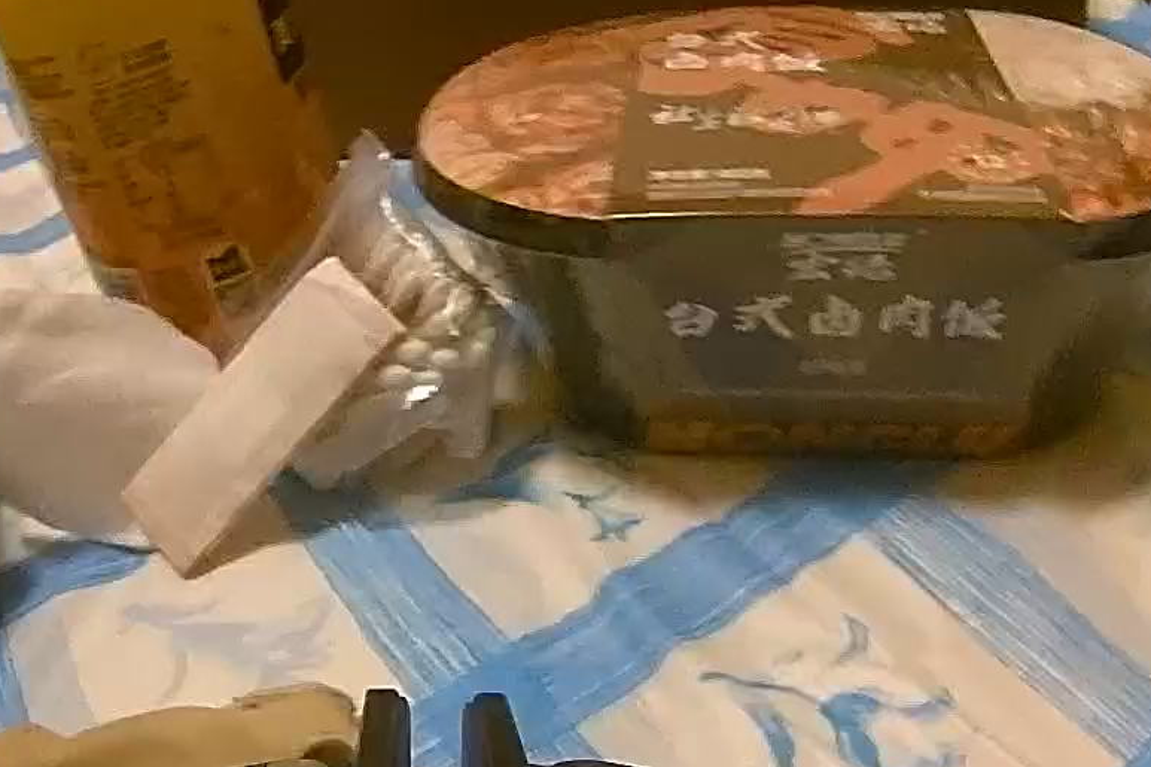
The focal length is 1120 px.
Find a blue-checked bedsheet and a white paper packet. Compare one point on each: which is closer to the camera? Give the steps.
Blue-checked bedsheet: at (1107, 615), depth ≈ 21.9 cm
White paper packet: at (273, 407), depth ≈ 28.4 cm
Comparison: 21.9 < 28.4
Closer: blue-checked bedsheet
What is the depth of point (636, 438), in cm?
28.8
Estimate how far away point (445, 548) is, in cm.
28.2
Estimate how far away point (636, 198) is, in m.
0.226
